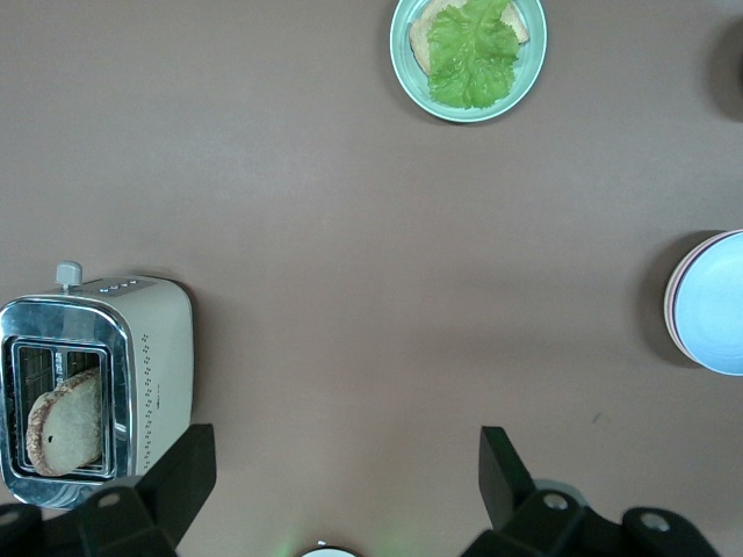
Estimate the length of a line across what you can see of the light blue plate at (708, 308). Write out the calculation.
Physical size ~ 16.5 cm
Edge pixels: (708, 247), (708, 368)
Size in pixels = 368 - 247 = 121 px
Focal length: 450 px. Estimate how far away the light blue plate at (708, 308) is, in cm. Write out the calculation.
Distance from the camera = focal length * physical size / size in pixels = 450 * 16.5 / 121 = 61.4 cm
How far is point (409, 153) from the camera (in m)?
0.610
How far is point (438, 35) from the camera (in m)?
0.547
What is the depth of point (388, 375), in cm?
66.0
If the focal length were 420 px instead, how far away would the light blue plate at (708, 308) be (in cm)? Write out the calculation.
Distance from the camera = focal length * physical size / size in pixels = 420 * 16.5 / 121 = 57.3 cm
